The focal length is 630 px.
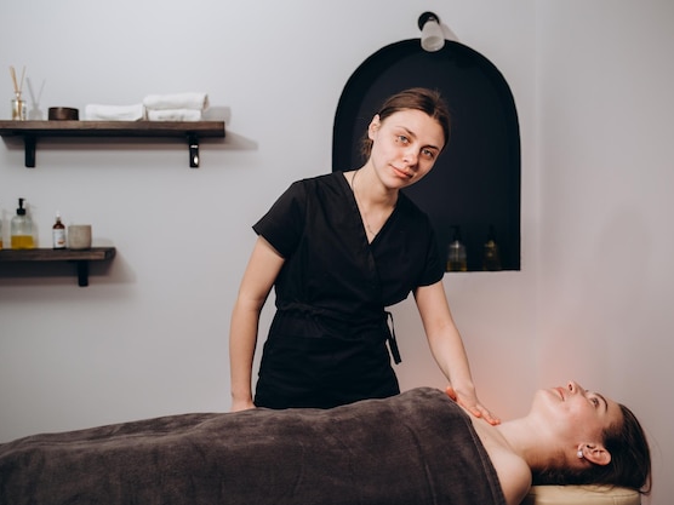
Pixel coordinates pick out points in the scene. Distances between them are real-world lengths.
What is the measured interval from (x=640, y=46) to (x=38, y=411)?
2.43m

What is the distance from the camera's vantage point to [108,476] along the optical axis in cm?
113

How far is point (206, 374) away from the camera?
2.48 metres

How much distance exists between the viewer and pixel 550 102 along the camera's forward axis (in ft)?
8.15

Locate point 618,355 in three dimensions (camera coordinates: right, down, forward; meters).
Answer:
(0.86, 0.31, 1.92)

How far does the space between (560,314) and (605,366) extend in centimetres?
41

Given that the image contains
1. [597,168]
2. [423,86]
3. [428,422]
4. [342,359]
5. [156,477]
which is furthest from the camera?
[423,86]

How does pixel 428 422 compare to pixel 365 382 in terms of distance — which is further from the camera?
pixel 365 382

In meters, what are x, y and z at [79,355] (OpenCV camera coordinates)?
(-0.99, 0.40, 2.42)

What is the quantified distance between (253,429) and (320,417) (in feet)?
0.48

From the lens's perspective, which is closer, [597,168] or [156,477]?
[156,477]

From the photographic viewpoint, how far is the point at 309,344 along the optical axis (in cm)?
170

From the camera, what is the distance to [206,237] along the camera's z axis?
96.7 inches

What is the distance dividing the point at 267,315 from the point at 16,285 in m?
0.96

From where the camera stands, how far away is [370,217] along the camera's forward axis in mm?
1728

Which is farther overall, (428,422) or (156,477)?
(428,422)

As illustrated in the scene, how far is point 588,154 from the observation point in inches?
85.3

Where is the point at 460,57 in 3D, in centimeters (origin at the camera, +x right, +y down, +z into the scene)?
(51, -80, 259)

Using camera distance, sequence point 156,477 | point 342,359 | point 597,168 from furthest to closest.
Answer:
point 597,168 > point 342,359 > point 156,477

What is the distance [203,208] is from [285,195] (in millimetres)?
840

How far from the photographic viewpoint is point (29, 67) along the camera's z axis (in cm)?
236

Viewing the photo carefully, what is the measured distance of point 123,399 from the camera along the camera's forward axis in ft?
8.03

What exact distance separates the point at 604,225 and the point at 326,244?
0.96 metres
